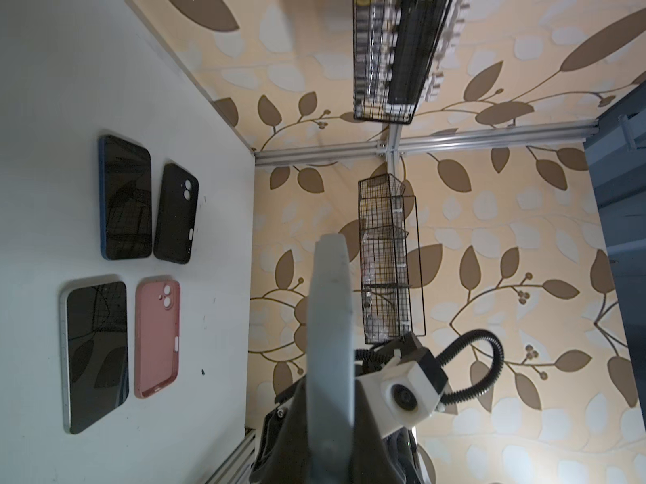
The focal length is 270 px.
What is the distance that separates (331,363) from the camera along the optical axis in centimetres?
6.0

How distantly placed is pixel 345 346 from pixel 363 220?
2.214 feet

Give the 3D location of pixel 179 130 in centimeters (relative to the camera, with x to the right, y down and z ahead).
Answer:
(-25.1, -18.4, 48.4)

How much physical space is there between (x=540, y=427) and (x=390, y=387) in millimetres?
667

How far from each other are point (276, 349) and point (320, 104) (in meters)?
0.61

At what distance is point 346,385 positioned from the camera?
0.198ft

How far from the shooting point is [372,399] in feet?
0.79

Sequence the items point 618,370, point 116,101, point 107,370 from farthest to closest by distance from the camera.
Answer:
point 618,370
point 116,101
point 107,370

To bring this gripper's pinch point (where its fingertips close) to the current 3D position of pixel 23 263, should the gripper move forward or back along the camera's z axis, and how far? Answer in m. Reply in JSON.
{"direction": "forward", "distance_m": 0.168}

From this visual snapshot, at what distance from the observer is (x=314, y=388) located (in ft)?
0.20

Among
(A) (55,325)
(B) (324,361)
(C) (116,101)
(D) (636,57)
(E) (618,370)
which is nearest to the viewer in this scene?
(B) (324,361)

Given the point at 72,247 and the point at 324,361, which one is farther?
the point at 72,247

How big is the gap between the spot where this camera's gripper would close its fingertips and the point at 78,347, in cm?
34.3

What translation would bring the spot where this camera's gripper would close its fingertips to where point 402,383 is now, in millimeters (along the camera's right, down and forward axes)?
(64, 58, 127)

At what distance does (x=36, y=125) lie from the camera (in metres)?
0.28

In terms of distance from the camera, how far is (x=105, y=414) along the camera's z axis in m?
0.33

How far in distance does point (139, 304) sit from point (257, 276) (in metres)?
0.44

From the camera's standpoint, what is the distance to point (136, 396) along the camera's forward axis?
373 mm

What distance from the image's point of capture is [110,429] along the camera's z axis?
13.27 inches

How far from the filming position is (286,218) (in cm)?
83.3

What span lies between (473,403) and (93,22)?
0.95 m

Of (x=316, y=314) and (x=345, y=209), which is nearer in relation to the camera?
(x=316, y=314)

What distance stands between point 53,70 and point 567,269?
101.0 centimetres

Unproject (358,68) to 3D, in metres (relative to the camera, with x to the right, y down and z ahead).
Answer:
(0.045, -0.200, 0.330)

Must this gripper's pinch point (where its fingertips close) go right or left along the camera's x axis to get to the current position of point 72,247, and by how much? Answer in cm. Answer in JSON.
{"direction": "left", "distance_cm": 27.6}

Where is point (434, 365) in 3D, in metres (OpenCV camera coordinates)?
(0.096, 0.099, 0.230)

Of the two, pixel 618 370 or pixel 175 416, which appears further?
pixel 618 370
